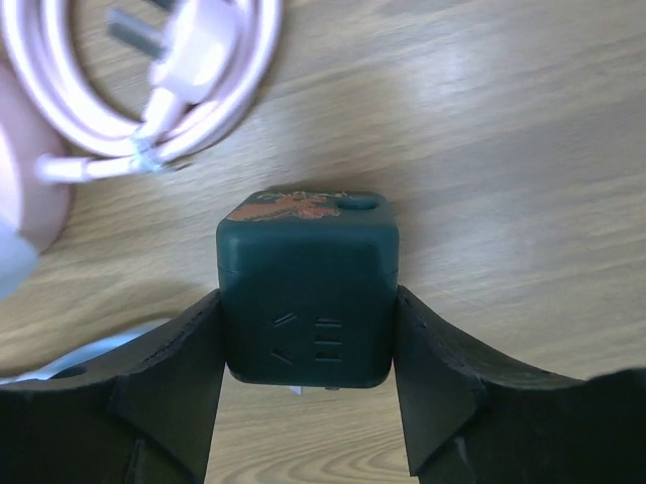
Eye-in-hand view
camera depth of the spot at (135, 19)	13 centimeters.
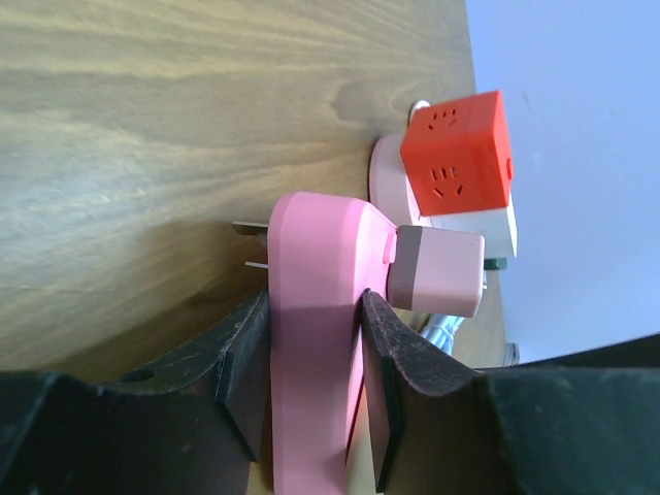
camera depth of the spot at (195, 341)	9 centimeters.
